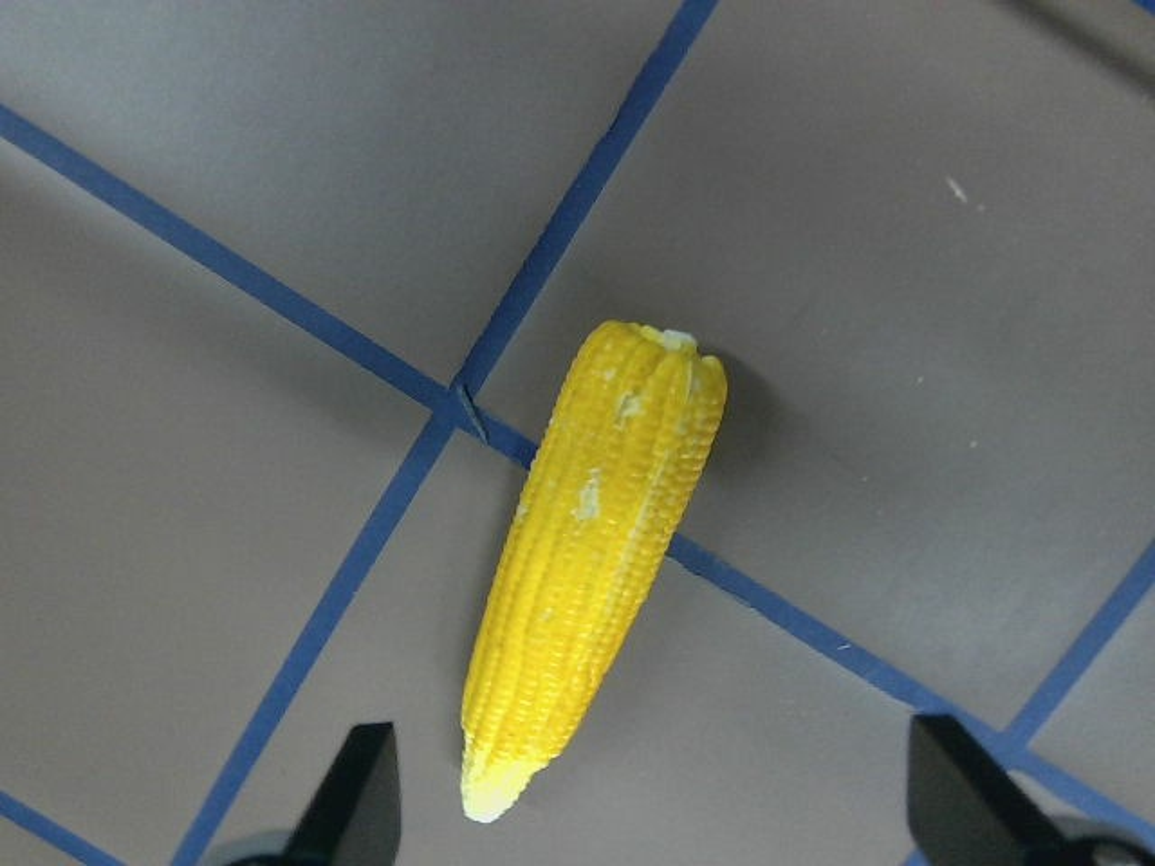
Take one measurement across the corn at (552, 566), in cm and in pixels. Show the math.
Real span: about 5.0 cm
Opposite edges: (504, 548), (641, 600)
Span in the image = sqrt((641 - 504)^2 + (600 - 548)^2) = 147 px
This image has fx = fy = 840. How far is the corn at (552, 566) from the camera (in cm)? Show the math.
Distance = focal length * real span / span in the image = 840 * 5.0 / 147 = 28.6 cm
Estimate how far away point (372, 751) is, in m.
0.130
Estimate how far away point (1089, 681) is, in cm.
30.8
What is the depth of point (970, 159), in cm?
26.9
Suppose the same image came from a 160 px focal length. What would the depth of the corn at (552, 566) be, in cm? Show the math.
Distance = focal length * real span / span in the image = 160 * 5.0 / 147 = 5.4 cm
